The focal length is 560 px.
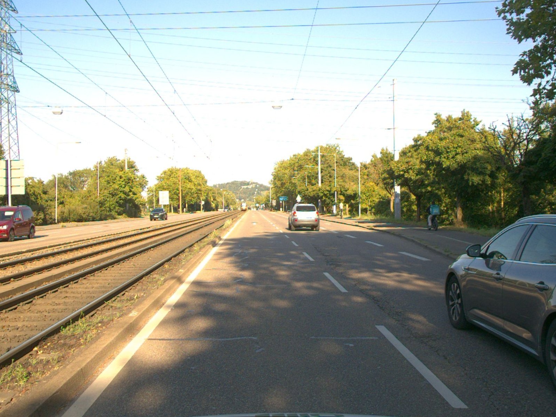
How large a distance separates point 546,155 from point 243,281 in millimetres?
12278

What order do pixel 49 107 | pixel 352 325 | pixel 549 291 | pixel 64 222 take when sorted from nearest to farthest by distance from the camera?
pixel 549 291 → pixel 352 325 → pixel 49 107 → pixel 64 222

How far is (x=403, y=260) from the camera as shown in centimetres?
1629

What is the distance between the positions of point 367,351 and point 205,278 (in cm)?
674

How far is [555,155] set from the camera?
18.7 metres

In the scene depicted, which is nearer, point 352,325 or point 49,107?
point 352,325

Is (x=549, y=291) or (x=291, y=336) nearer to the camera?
(x=549, y=291)

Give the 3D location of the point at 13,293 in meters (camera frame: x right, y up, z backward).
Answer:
(-5.04, -1.55, -10.63)

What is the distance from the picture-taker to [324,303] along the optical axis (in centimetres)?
918

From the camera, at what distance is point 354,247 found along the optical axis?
21421 mm

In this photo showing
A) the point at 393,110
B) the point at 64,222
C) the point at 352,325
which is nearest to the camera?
the point at 352,325

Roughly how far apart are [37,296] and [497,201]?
3095 centimetres

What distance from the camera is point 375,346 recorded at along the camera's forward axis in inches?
254

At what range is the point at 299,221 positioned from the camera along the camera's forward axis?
34.9m

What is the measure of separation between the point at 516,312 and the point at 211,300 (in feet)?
17.5

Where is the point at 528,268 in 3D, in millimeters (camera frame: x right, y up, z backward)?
(2491, -570, -5614)

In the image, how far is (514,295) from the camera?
560cm

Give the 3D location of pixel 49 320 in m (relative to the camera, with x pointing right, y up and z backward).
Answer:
(-3.52, -1.65, -8.62)

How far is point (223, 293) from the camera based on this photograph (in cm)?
1030

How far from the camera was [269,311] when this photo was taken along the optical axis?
8.54m

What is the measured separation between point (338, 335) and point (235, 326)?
57.0 inches

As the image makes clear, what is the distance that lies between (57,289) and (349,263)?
7.85 meters

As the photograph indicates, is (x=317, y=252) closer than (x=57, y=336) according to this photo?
No
